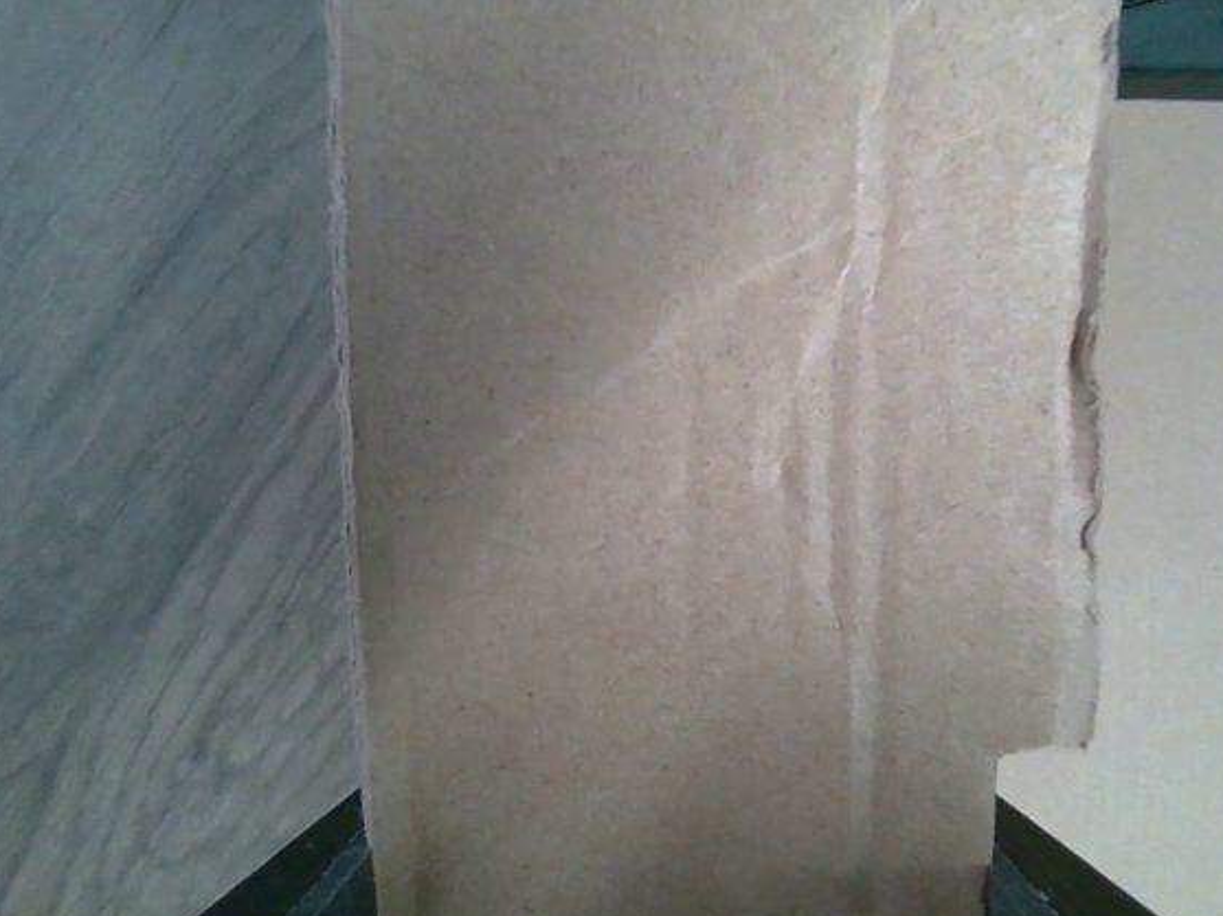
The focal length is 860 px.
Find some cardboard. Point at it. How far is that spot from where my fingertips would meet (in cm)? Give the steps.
Where the fingertips would meet: pixel (668, 808), depth ~ 9.5 cm
Cardboard: pixel (721, 247), depth ~ 6.6 cm
Forward = object depth - fingertip depth = 6.6 - 9.5 = -2.9 cm
Right of the fingertips ~ 0.4 cm
Down from the fingertips ~ -5.4 cm
Distance = sqrt(forward**2 + right**2 + down**2) = sqrt((-2.9)**2 + 0.4**2 + (-5.4)**2) = 6.1 cm
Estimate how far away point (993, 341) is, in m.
0.066
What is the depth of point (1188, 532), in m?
0.232
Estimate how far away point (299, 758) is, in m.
0.272
